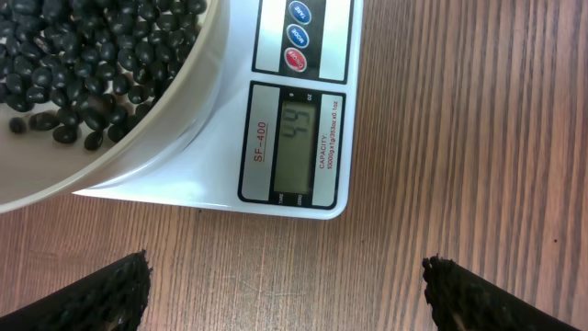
Q1. How far is the fingertip position from the round white bowl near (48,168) in centimetres? Just the number.
A1. 12.5

Q2. Estimate depth: the display. Answer in centimetres. Just the number.
A2. 16.7

Q3. How far laterally do the gripper fingers have to travel to be aligned with the scale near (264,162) in centimetres? Just the number. Count right as positive.
A3. -1.7

Q4. Move the end effector until it points at the display — how far in each direction, sideways and vertical in centimetres? Just the number. Positive means right and up.
A4. (+0.1, +0.2)

Q5. The scale is how far from the camera in centimetres? Just the number.
A5. 16.5

